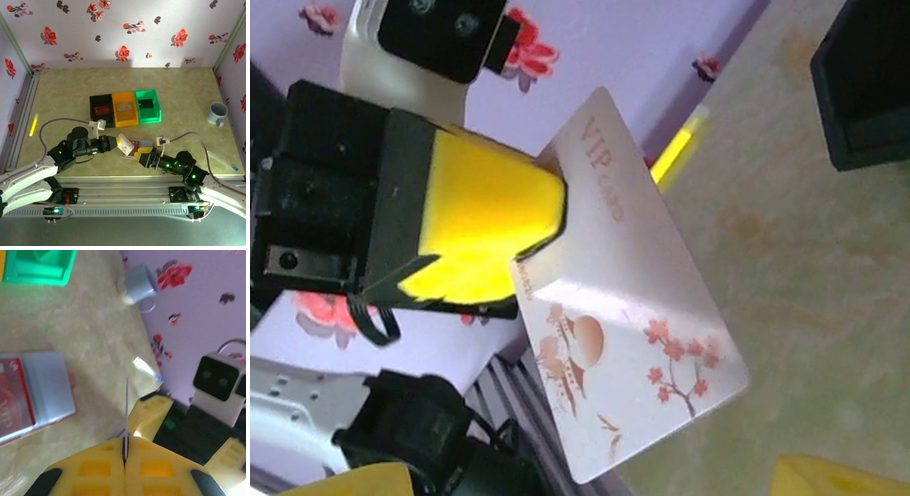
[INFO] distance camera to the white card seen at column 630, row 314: 13.0 centimetres
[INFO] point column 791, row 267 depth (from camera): 37.0 centimetres
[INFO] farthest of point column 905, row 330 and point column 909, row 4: point column 909, row 4
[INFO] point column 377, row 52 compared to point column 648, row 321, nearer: point column 648, row 321
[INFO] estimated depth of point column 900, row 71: 35.3 centimetres
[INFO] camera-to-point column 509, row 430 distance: 54.0 centimetres
